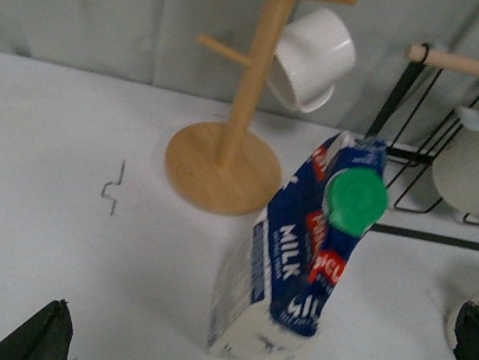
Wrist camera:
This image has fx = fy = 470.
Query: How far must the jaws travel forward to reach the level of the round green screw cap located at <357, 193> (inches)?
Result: about 5.3 inches
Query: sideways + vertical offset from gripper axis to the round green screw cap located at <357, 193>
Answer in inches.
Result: right by 2.6 inches, down by 1.8 inches
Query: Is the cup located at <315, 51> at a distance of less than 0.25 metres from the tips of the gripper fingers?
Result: no
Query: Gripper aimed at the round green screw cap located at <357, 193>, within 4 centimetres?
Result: no
